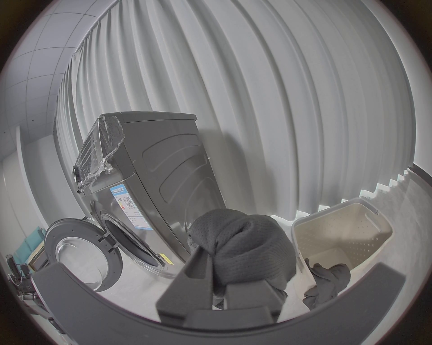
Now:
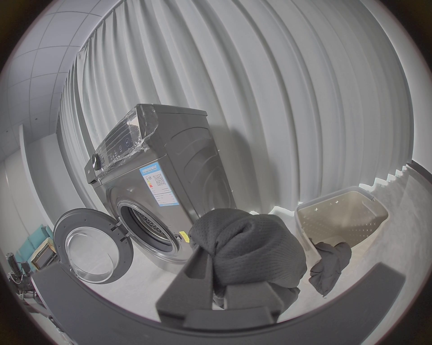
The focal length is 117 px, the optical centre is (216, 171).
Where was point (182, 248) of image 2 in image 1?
[167, 266]
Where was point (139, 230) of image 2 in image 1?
[126, 242]
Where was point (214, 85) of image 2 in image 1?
[206, 85]
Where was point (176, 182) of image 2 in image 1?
[147, 205]
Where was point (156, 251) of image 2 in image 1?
[144, 264]
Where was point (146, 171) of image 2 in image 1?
[116, 192]
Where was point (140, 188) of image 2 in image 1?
[117, 205]
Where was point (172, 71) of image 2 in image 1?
[162, 71]
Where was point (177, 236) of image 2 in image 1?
[159, 256]
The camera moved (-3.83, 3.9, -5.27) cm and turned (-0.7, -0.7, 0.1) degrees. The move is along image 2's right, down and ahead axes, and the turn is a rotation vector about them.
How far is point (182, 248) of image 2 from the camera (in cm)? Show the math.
In image 1: (167, 266)
Lens distortion: too large to triangulate
Depth by eye ≈ 36.6 cm
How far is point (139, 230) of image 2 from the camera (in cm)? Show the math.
In image 1: (126, 242)
Lens distortion: too large to triangulate
Depth by eye ≈ 50.7 cm
